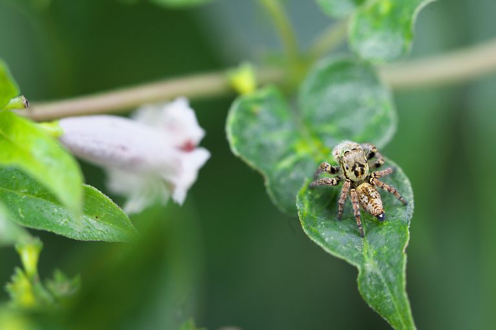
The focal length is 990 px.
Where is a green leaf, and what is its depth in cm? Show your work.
Position in the image: (310, 126)
Edges: (242, 158), (383, 87)
Apparent size = sqrt((383 - 242)^2 + (158 - 87)^2) = 158 px
Actual size: about 1.3 cm
Distance from the camera = focal length * actual size / apparent size = 990 * 1.3 / 158 = 8.1 cm
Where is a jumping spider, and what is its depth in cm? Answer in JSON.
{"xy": [358, 179], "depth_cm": 7.5}
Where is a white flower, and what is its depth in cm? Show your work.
Position in the image: (142, 151)
Edges: (59, 138), (205, 161)
Apparent size = sqrt((205 - 59)^2 + (161 - 138)^2) = 148 px
Actual size: about 1.2 cm
Distance from the camera = focal length * actual size / apparent size = 990 * 1.2 / 148 = 8.0 cm
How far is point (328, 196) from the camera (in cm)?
7.5
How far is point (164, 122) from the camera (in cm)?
8.7
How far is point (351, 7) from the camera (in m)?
0.09
